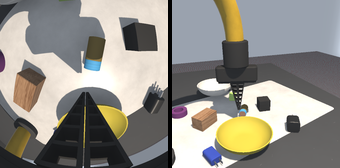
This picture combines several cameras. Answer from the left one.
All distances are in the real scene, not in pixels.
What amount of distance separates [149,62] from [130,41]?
0.254 ft

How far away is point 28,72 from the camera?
13.1cm

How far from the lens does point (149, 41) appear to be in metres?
0.09

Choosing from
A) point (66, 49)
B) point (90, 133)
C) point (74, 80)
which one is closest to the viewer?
point (90, 133)

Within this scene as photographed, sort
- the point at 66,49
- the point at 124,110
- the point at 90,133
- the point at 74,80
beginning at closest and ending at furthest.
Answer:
the point at 90,133, the point at 66,49, the point at 74,80, the point at 124,110

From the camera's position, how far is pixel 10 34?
0.12m

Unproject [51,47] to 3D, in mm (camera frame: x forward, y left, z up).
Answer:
(134, 57, 64)

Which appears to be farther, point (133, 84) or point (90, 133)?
point (133, 84)

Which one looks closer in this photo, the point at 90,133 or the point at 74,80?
the point at 90,133

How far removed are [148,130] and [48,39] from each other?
0.43 m

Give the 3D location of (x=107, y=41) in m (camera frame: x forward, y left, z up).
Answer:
(0.130, -0.041, 0.073)

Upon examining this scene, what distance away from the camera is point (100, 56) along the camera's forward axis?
0.12 metres

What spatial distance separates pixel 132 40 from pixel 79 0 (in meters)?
0.11

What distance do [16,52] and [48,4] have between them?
0.376ft

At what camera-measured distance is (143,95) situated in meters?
0.17

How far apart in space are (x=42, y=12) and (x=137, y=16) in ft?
0.58

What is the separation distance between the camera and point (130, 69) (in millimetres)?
149

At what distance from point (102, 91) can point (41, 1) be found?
22.0cm

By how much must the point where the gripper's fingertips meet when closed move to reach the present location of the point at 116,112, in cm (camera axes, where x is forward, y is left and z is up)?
(5.3, -6.6, -4.7)

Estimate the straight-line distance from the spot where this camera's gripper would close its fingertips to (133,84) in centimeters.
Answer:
11.4

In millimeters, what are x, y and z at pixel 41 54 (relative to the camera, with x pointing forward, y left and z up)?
(138, 78, 54)

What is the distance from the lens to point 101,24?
0.389ft

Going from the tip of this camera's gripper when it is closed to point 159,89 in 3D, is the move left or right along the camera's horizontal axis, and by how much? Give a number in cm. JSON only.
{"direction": "right", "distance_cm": 18.4}

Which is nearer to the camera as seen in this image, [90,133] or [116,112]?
[90,133]

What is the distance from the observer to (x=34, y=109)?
0.19 metres

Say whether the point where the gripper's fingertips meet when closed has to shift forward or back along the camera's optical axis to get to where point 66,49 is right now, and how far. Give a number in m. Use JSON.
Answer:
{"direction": "forward", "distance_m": 0.023}

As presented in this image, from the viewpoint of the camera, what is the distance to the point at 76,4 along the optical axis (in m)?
0.10
